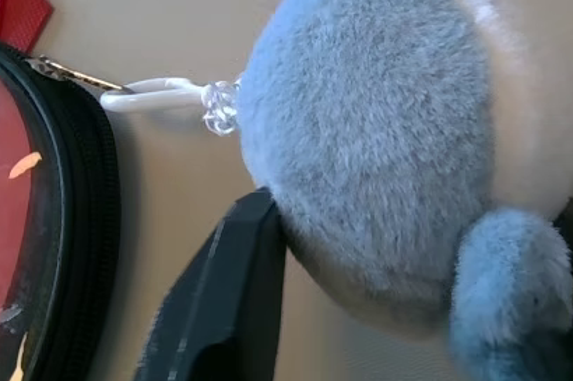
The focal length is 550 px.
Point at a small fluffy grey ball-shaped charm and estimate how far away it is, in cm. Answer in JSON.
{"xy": [407, 184], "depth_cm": 8.3}
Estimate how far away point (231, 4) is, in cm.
19.6
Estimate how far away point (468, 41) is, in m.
0.087
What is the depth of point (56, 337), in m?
0.134
